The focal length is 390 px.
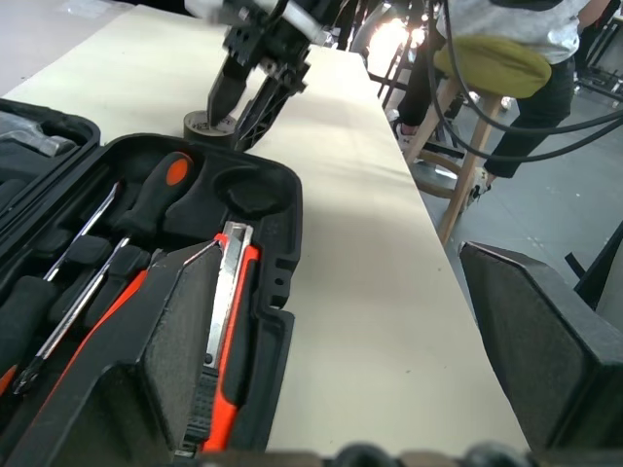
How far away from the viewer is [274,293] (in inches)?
7.56

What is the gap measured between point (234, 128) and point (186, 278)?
0.255 m

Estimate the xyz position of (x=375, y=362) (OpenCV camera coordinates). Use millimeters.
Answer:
(32, 65, 194)

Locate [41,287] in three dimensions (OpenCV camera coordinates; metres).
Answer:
(-0.124, 0.024, 0.173)

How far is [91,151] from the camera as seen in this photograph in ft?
0.832

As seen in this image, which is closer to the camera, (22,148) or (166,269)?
(166,269)

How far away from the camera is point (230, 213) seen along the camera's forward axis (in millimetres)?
243

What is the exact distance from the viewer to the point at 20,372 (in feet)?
0.500

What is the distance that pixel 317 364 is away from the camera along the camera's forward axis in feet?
0.609

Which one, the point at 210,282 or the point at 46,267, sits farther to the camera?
the point at 46,267

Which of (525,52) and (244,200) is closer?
(244,200)

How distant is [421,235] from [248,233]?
0.465 ft

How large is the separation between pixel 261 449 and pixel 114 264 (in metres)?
0.116

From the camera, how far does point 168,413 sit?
65mm

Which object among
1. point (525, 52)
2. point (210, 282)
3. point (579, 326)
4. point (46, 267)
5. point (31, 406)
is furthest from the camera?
point (525, 52)

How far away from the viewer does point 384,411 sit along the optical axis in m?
0.176

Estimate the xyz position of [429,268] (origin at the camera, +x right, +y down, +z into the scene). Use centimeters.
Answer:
(8.2, 2.3, 26.7)

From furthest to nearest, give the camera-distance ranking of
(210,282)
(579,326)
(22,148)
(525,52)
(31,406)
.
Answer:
(525,52)
(22,148)
(31,406)
(210,282)
(579,326)

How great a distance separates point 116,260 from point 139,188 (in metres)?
0.074

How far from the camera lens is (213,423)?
14.3cm

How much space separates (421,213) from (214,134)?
0.179 metres

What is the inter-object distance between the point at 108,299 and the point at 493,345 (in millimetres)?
167

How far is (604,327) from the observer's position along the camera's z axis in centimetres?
6.3
